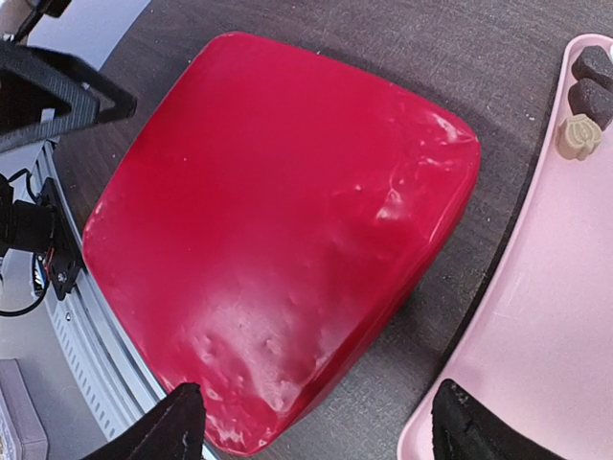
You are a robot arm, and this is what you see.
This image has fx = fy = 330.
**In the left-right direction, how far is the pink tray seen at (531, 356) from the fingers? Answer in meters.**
Right by 0.115 meters

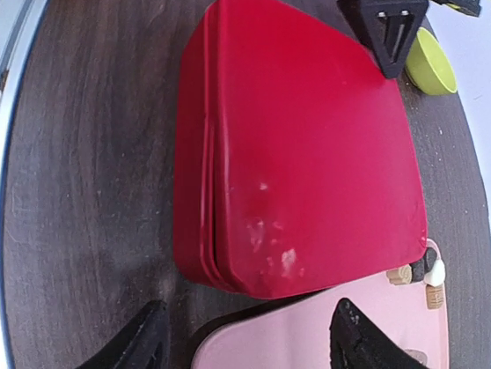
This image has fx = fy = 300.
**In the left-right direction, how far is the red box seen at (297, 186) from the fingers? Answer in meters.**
Right by 0.025 meters

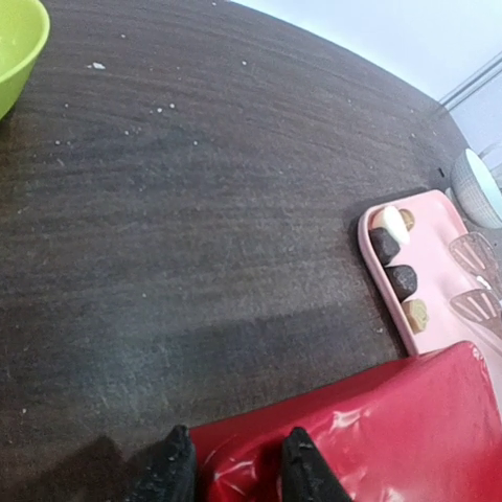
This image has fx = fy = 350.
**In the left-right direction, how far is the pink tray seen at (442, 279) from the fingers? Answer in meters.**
Right by 0.200 meters

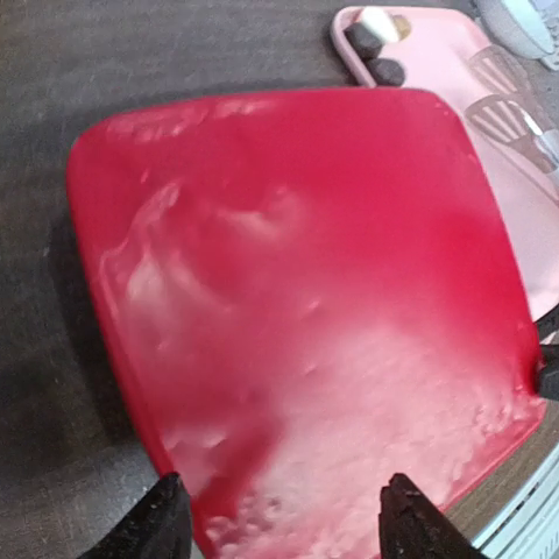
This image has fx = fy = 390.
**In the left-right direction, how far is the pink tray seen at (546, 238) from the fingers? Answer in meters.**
Right by 0.251 meters

